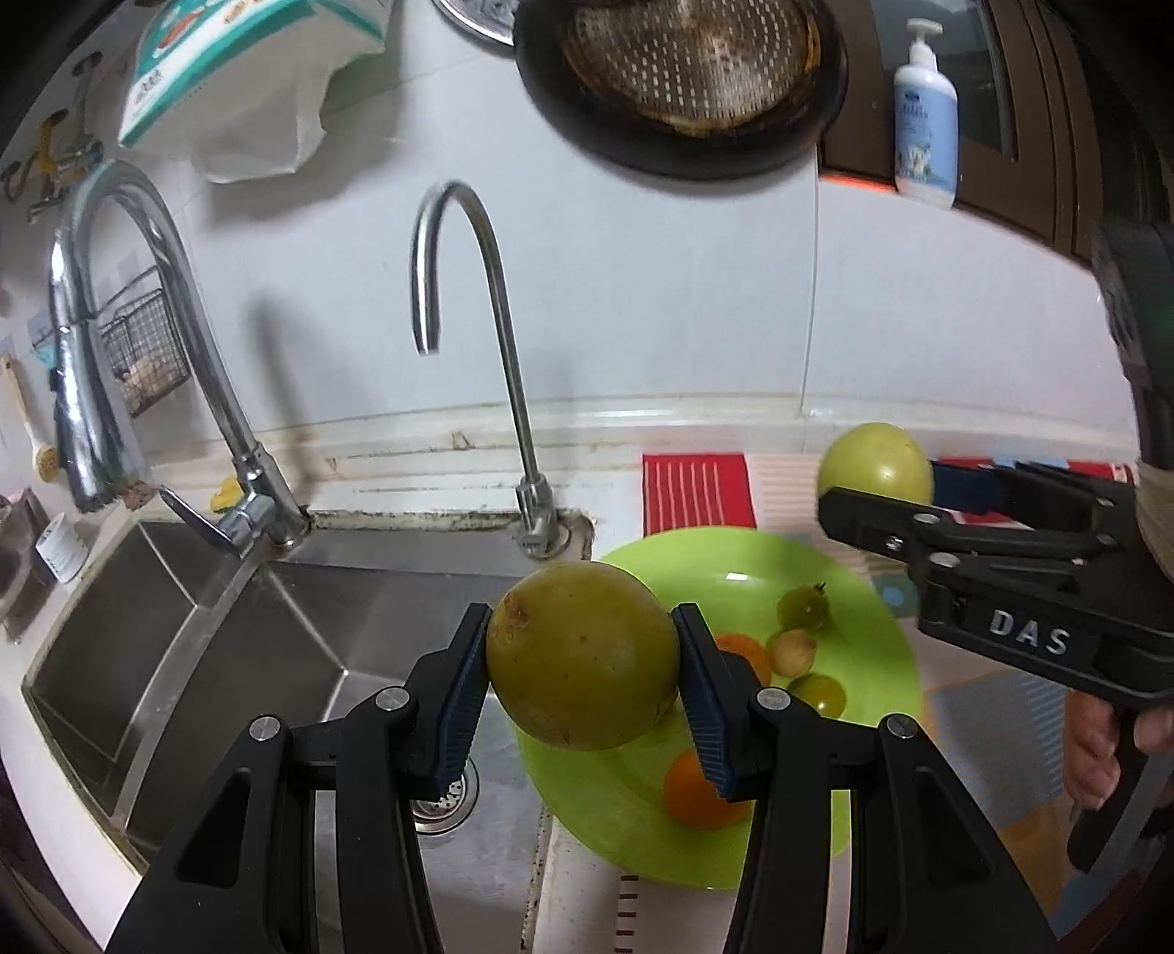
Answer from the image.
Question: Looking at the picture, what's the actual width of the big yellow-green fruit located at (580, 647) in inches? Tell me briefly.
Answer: About 1.7 inches, judging by the image.

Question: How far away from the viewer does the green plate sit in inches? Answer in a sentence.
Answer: Its depth is about 10.6 inches.

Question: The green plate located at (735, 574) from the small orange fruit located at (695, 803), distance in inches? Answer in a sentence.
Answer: That's roughly 6.0 inches.

